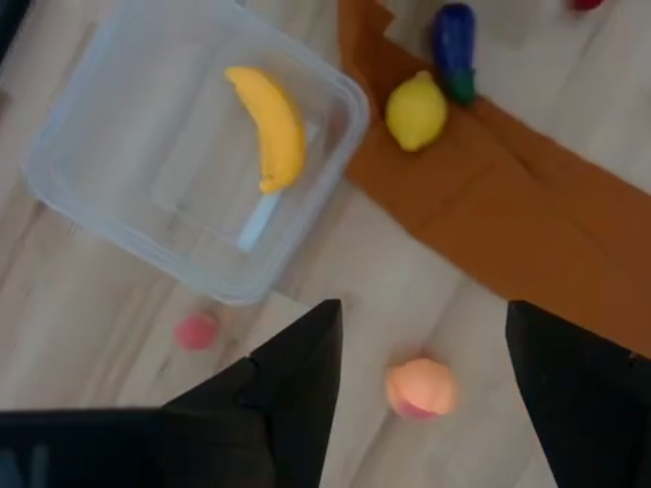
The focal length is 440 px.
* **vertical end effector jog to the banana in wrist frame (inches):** up: 1.6
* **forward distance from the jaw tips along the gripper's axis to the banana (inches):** 9.0
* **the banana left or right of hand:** left
